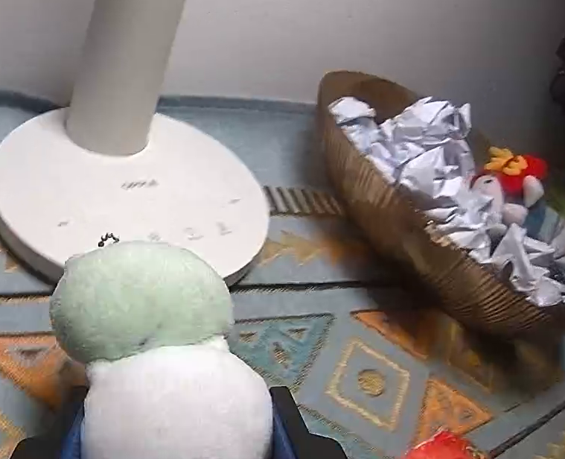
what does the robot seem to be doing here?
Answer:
it seems to be picking up or moving a soft toy, maybe to put it in the basket.
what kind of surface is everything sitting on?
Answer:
a patterned rug
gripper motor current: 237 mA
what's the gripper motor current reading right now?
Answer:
237 mA
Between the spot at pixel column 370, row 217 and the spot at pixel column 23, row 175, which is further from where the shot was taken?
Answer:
The spot at pixel column 370, row 217 is the more distant one.
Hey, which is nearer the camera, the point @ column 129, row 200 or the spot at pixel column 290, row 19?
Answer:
I'd say the point @ column 129, row 200.
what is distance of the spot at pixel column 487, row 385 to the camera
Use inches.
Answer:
10.8 inches, roughly.
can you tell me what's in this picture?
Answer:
a gripper holds a pale green and white plush toy near a round white base with a pole, with a brown basket of crumpled paper and a small toy off to the right, all on a patterned rug.
